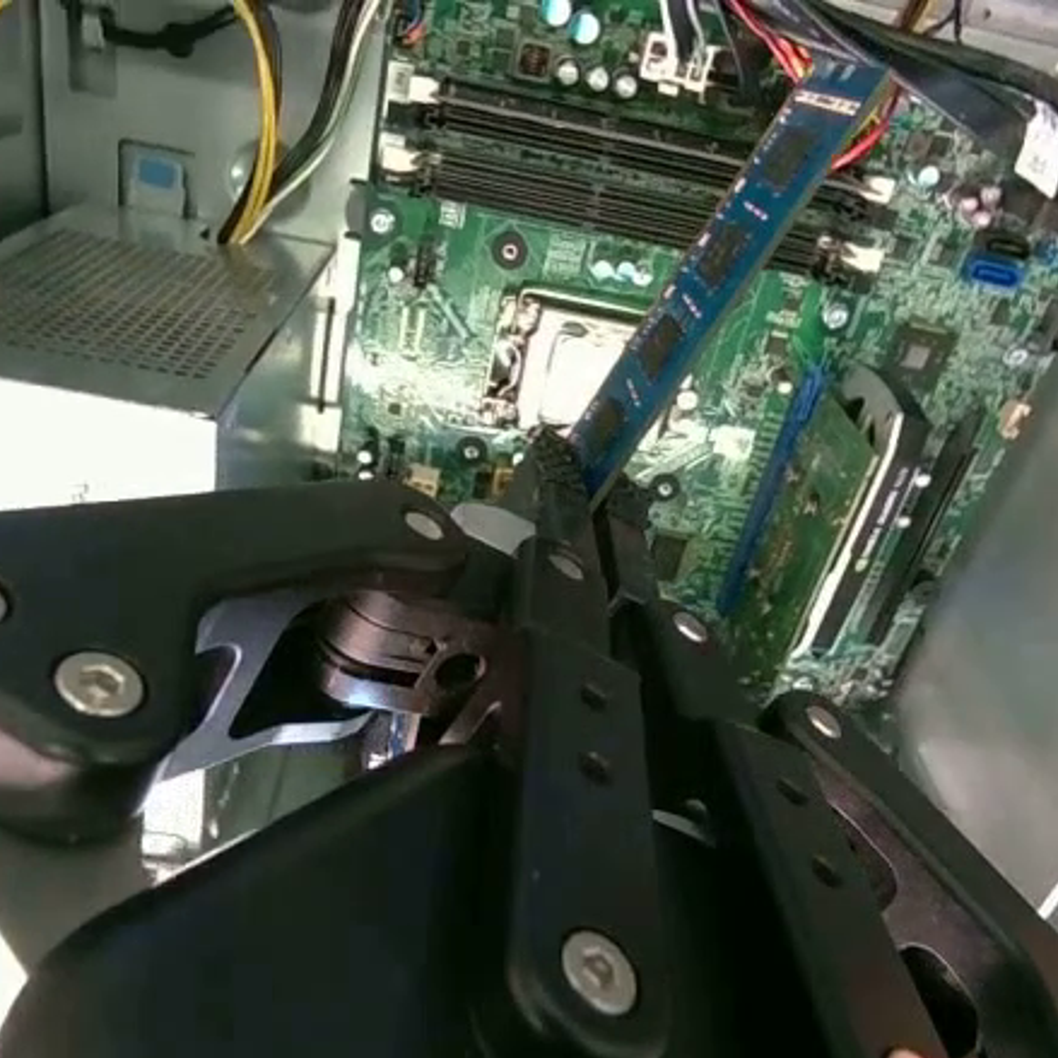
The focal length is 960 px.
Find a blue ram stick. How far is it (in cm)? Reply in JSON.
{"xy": [837, 95], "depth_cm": 14.4}
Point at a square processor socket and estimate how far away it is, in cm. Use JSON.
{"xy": [577, 343], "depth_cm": 32.8}
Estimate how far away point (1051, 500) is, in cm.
32.7
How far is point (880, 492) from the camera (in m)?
0.283
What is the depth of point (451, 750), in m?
0.088
